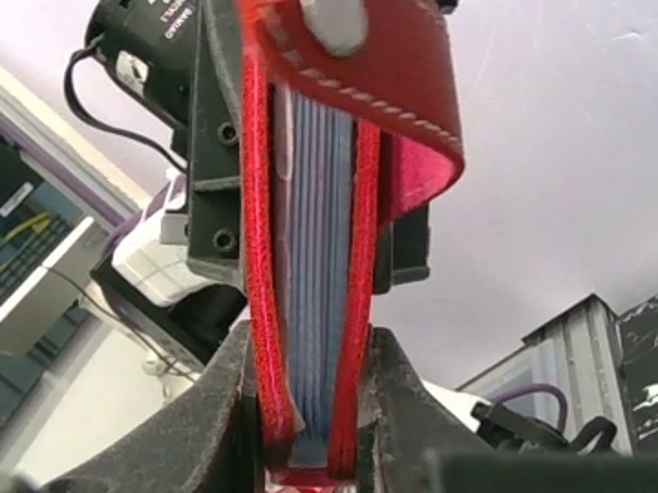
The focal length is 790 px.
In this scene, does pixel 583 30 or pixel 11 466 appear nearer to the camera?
pixel 583 30

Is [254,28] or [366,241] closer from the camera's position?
[254,28]

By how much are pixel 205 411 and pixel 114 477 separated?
22 mm

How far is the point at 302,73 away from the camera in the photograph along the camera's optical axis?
92 millimetres

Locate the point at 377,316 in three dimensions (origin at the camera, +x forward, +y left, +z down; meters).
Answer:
(0.878, -0.055, 0.078)

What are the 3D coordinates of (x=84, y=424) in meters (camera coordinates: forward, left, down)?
(2.708, 0.822, 0.603)

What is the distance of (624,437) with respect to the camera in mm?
644

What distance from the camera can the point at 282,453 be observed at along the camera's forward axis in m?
0.11

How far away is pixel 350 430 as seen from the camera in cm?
11.5

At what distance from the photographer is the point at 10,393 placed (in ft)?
8.64

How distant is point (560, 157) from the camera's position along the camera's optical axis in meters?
0.74

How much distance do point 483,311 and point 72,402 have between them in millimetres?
2219

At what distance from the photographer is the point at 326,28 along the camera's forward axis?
95 millimetres

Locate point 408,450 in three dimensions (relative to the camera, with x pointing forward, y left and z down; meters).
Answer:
(0.082, -0.008, 0.021)

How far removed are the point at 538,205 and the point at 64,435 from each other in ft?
7.37

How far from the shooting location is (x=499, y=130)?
741 mm

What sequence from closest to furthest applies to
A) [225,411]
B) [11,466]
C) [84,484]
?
[84,484] < [225,411] < [11,466]

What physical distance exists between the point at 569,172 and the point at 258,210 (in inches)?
26.95

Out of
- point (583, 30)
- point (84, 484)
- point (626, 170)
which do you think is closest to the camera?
point (84, 484)

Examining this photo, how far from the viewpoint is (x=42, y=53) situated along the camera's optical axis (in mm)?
764

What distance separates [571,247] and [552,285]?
49 mm

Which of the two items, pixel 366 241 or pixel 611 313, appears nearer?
pixel 366 241

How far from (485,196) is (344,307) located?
684 millimetres
